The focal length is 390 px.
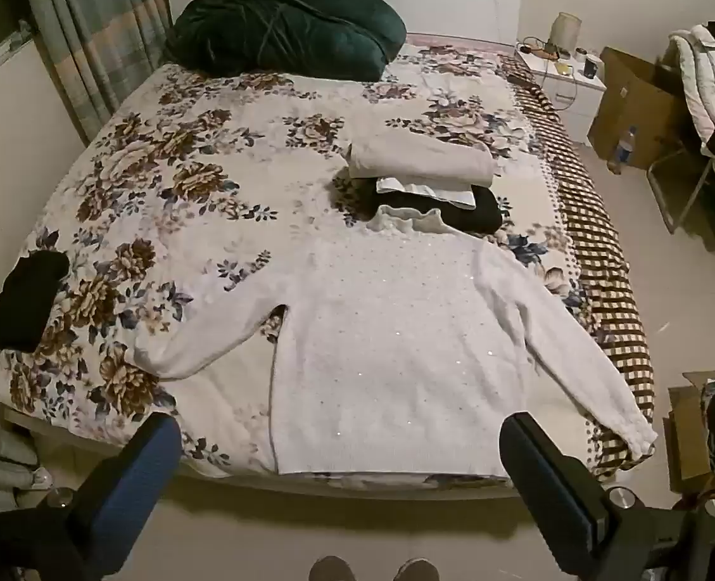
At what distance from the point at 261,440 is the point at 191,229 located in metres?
0.541

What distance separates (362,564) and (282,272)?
2.620 ft

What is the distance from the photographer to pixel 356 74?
1290mm

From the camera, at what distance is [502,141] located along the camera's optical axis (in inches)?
42.61

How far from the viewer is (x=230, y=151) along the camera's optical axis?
104.4 centimetres

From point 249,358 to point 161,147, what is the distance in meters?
0.803

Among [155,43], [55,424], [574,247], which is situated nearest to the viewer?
[55,424]

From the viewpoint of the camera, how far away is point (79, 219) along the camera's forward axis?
0.920m

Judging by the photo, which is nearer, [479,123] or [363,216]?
[363,216]

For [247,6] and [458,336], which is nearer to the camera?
[458,336]

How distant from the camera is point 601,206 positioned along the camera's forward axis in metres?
0.938

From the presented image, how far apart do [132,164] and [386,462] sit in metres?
1.104

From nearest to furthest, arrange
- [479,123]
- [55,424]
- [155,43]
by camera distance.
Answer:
[55,424], [479,123], [155,43]

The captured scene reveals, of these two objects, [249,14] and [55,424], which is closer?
[55,424]

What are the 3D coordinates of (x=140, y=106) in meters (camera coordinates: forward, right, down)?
(1.239, -0.847, -0.738)

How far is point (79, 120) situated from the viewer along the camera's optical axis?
1.243 metres

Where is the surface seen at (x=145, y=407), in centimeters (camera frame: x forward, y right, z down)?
(67.2, -42.2, 23.3)

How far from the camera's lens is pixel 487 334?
0.722m

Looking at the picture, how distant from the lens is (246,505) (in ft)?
3.085

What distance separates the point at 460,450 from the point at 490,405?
0.099 m

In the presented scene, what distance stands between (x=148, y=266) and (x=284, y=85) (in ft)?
2.774

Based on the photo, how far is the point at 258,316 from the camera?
0.749m

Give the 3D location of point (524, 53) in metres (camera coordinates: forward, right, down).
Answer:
(1.619, 0.878, -1.234)
